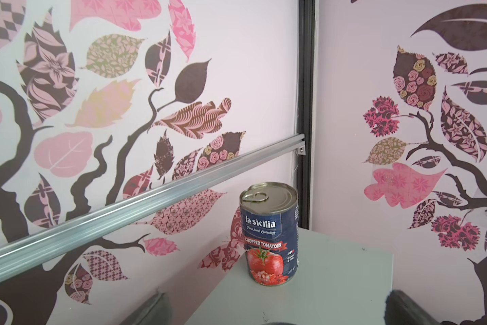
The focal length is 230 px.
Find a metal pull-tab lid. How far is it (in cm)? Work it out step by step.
Location: (259, 196)
Edges: (242, 196), (268, 196)
Size in the image = 268 − 242 = 26 px
Actual size ≈ 3.2 cm
Distance = focal length × actual size ÷ size in the image = 230 × 3.2 ÷ 26 = 28.3 cm
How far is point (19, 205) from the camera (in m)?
0.289
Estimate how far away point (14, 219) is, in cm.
29.0
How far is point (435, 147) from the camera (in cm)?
48.6
